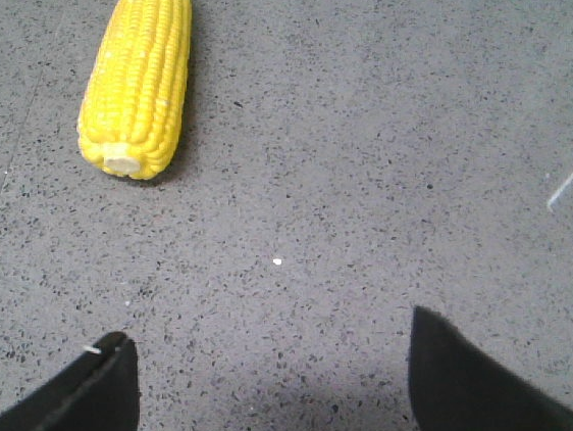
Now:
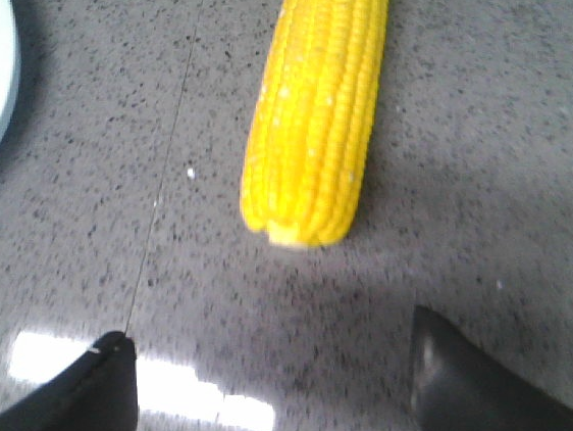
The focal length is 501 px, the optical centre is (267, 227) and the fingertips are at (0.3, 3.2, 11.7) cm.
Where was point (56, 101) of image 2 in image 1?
out of view
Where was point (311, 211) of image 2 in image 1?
[133, 122]
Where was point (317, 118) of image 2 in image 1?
[133, 65]
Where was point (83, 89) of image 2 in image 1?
out of view
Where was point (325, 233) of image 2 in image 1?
[152, 152]
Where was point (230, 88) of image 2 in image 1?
[75, 91]
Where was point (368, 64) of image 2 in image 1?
[174, 42]
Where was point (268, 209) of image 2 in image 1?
[98, 125]
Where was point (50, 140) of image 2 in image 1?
out of view
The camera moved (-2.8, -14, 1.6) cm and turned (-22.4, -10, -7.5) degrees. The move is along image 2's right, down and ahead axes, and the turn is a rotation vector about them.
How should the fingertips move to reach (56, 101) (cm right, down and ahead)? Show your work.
Match in image 1: out of view, so can't triangulate
Estimated depth ~ 25.4 cm
Right of the camera = (x - centre x) * depth / focal length = (56 - 267) * 25.4 / 501 = -10.7 cm
Down from the camera = (y - centre y) * depth / focal length = (101 - 227) * 25.4 / 501 = -6.4 cm
From the fingertips = (right, down, depth) - fingertips = (-10.7, -6.4, 25.4) - (0.3, 3.2, 11.7) = (-11.0, -9.6, 13.7) cm
Between the fingers? no
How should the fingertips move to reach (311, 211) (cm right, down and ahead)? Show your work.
Match in image 1: (133, 122)
Lens distortion: small
Corrected for the turn = (133, 122) rotated by (22.4, 10, 7.5) degrees = (239, -121)
Shift in y = -121 - 211 = -332 px
Pixels from centre = -121 - 227 = -348 px
Depth = (focal length * move down - pixels from centre * move ahead) / shift = (501 * (-14) - (-348) * 1.6) / (-332) = (-7014 - (-556.8)) / (-332) = -6457.2 / (-332) = 19.4 cm
Right of the camera = (x - centre x) * depth / focal length = (311 - 267) * 19.4 / 501 = 1.7 cm
Down from the camera = (y - centre y) * depth / focal length = (211 - 227) * 19.4 / 501 = -0.6 cm
From the fingertips = (right, down, depth) - fingertips = (1.7, -0.6, 19.4) - (0.3, 3.2, 11.7) = (1.4, -3.8, 7.7) cm
Between the fingers? no
